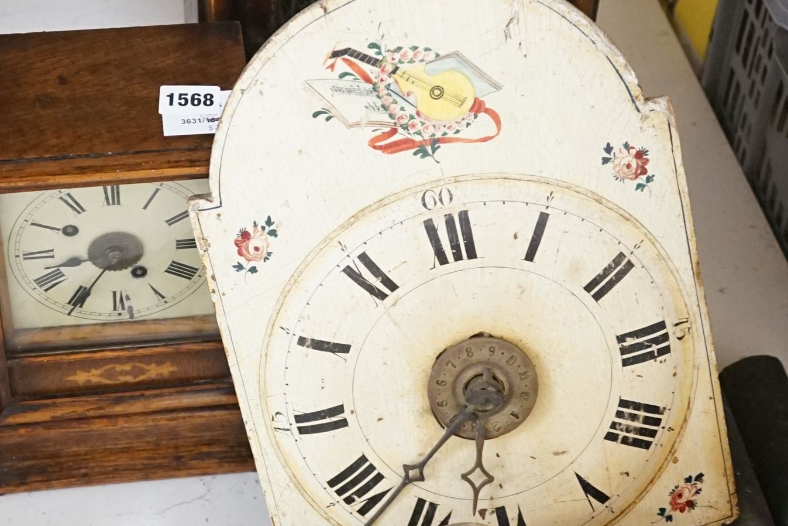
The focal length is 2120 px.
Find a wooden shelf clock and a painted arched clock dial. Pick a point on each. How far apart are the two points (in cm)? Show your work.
Wooden shelf clock: pixel (88, 261), depth: about 134.5 cm
Painted arched clock dial: pixel (460, 284), depth: about 127.2 cm
Difference in the image plane: about 23.3 cm
Depth difference = 134.5 - 127.2 = 7.3 cm
Straight-line distance = sqrt(difference in the image plane^2 + depth difference^2) = sqrt(23.3^2 + 7.3^2) = 24.4 cm
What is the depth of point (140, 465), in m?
1.40
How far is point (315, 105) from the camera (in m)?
1.23
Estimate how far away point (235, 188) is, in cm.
124.5
